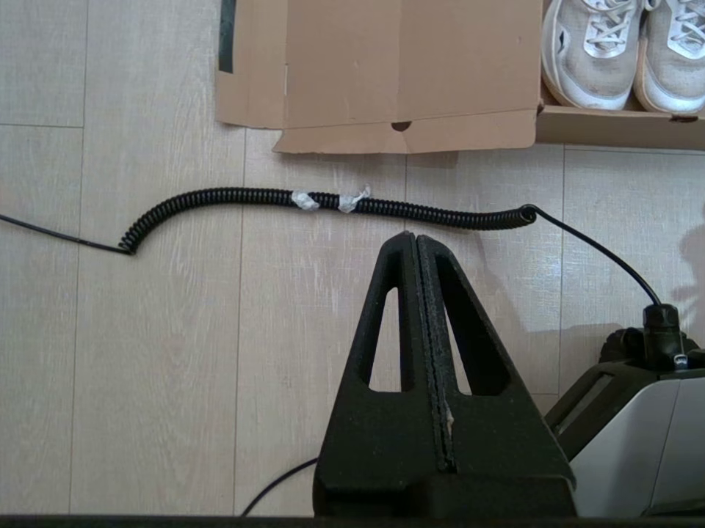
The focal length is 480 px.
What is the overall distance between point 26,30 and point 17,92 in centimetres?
8.0

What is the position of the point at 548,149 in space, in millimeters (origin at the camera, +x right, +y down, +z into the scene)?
(258, -150, 611)

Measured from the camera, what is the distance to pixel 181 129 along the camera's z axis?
0.619 metres

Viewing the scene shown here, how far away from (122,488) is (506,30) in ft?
2.366

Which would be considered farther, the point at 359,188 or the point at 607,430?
the point at 359,188

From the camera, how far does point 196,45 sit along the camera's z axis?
0.618 metres

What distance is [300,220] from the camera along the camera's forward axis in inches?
24.25

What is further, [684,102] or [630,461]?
[684,102]

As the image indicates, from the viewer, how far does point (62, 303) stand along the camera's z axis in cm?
62.2

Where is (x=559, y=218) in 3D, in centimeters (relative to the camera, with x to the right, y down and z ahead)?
(27.1, -6.0, 61.0)

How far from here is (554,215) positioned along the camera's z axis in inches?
24.02

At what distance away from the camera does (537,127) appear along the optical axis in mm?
546

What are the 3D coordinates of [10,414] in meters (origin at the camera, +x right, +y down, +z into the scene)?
(-0.440, 0.195, 0.625)

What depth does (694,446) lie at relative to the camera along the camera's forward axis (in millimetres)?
375

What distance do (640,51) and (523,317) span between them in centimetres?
36.1

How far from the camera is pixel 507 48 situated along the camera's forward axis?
50.1 cm

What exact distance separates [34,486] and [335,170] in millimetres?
564

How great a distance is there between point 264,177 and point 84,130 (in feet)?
0.774

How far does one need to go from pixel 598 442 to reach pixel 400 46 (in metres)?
0.467

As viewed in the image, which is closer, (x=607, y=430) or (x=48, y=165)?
(x=607, y=430)

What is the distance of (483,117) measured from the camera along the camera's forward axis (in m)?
0.510
